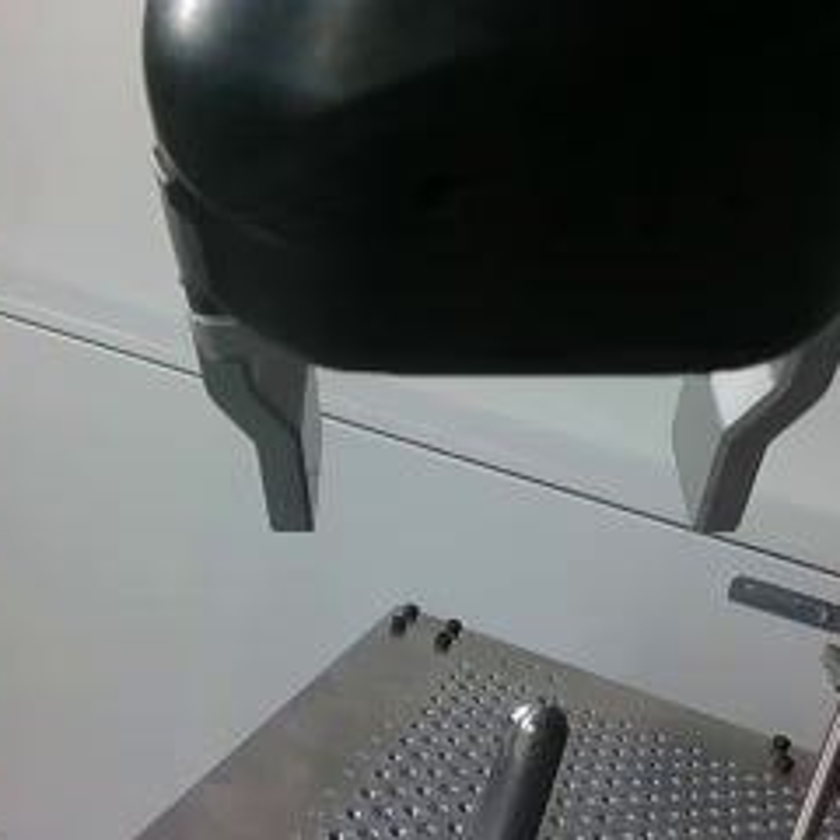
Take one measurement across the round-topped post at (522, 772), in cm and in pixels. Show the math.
True size: about 1.0 cm
Edge pixels: (497, 764), (550, 782)
Size in pixels = sqrt((550 - 497)^2 + (782 - 764)^2) = 56 px
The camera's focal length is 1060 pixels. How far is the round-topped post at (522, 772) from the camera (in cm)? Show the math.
Depth = focal length * true size / size in pixels = 1060 * 1.0 / 56 = 18.9 cm
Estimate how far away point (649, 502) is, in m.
1.134
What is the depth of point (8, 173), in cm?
153.1
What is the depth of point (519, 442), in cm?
121.2
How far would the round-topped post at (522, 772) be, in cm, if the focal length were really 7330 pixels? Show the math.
Depth = focal length * true size / size in pixels = 7330 * 1.0 / 56 = 130.9 cm
